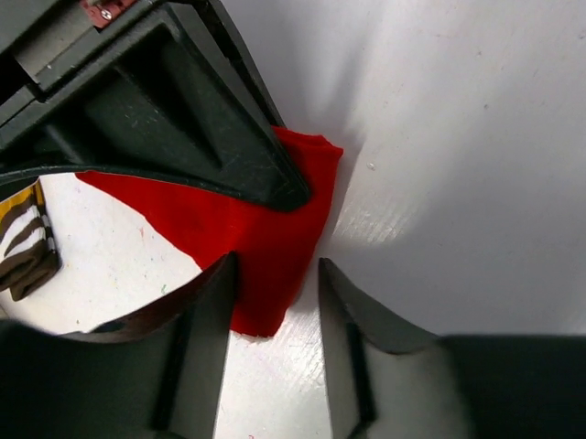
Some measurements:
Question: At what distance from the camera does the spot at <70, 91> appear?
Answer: Around 10.6 cm.

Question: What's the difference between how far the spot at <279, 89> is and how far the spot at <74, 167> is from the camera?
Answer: That's about 4.4 cm.

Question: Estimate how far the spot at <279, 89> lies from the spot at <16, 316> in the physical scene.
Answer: Close to 32.0 cm.

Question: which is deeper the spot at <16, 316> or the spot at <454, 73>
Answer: That would be the spot at <16, 316>.

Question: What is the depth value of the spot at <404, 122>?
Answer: The camera is 13.9 cm from the spot at <404, 122>.

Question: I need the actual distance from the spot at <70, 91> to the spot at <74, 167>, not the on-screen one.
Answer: I get 2.9 cm.

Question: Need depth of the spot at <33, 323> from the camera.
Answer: 30.3 cm.

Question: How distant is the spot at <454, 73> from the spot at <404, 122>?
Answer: About 2.4 cm, straight-line.

